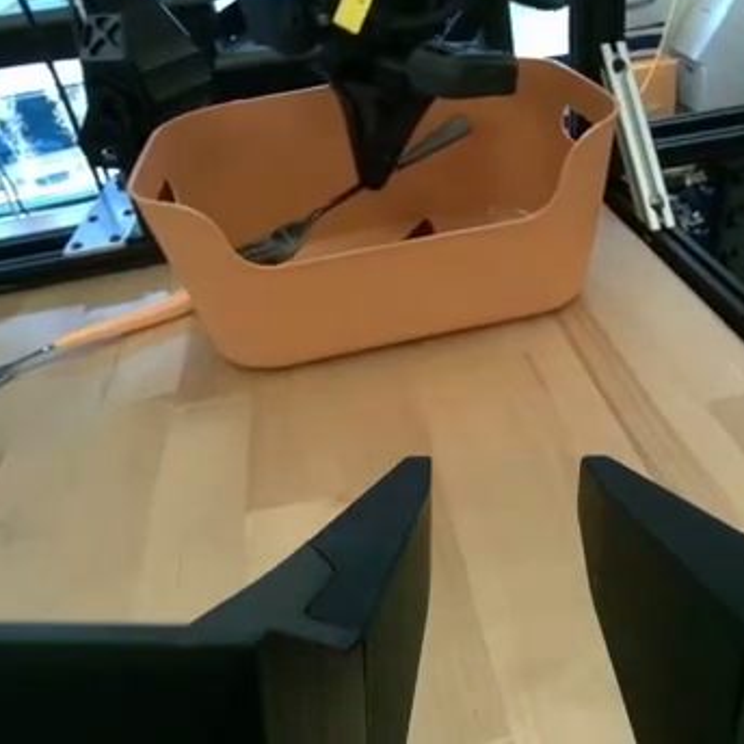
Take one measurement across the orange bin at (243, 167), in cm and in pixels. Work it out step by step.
Real size ≈ 24.6 cm
Opposite edges: (162, 250), (603, 176)
Apparent size = sqrt((603 - 162)^2 + (250 - 176)^2) = 447 px
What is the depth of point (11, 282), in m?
0.556
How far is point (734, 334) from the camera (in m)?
0.407
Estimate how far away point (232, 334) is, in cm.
40.3
